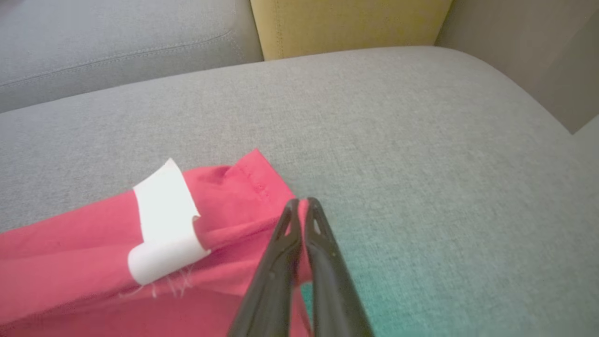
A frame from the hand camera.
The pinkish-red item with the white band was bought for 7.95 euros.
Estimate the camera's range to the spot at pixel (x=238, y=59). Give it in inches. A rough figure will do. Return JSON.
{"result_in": 16}

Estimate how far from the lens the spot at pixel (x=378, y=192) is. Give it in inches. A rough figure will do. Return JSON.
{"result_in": 6}

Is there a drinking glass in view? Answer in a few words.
No, there isn't.

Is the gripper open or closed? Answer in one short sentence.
The gripper appears closed.

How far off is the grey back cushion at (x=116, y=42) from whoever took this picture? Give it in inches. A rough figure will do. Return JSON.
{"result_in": 14}

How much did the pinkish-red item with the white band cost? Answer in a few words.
7.95 euros

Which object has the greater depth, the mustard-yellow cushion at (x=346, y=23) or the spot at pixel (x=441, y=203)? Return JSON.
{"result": "mustard-yellow cushion at (x=346, y=23)"}

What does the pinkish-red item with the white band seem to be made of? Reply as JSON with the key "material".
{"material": "fabric"}

